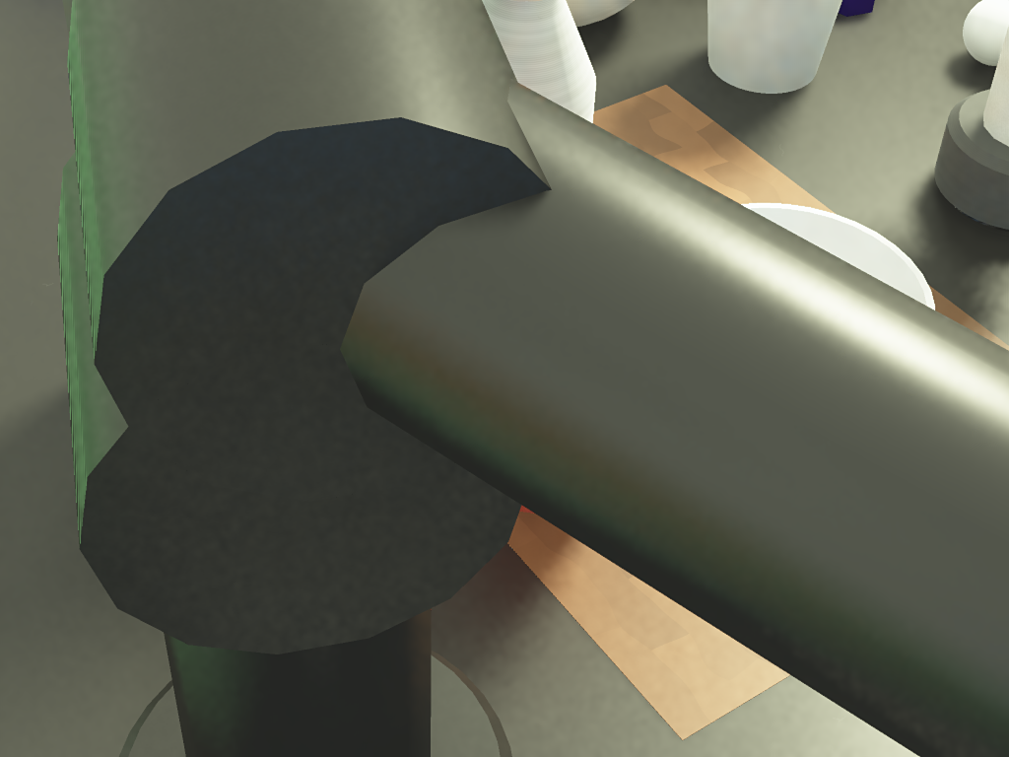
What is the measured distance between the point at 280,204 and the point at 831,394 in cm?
9.3

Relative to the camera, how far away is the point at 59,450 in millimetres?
596

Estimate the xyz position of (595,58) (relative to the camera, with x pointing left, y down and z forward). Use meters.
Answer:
(-0.045, -0.157, 0.798)

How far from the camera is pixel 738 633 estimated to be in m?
0.274

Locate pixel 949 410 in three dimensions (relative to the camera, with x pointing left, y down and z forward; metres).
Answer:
(-0.069, 0.005, 0.254)

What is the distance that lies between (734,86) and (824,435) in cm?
55.5

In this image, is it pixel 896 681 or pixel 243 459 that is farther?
pixel 243 459

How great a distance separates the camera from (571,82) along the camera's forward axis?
1.814 feet

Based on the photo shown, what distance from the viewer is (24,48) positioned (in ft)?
2.583

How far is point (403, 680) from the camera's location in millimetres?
395

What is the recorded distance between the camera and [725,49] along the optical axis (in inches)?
30.46

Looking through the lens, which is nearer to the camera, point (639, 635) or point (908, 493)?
point (908, 493)

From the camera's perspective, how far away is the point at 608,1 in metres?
0.781

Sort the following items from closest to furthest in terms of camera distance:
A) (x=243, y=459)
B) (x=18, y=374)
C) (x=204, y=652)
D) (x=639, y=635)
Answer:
(x=243, y=459), (x=204, y=652), (x=639, y=635), (x=18, y=374)

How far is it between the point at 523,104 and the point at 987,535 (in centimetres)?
11.0

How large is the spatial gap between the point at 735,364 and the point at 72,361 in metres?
0.141

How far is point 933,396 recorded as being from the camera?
0.837 feet

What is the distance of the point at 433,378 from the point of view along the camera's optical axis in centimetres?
27.9

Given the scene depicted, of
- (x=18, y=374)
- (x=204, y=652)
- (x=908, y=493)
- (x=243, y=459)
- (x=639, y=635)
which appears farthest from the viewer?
(x=18, y=374)

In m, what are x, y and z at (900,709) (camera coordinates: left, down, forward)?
(-0.063, 0.053, 0.259)

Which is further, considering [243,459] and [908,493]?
[243,459]

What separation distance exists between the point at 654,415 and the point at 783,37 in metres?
0.531
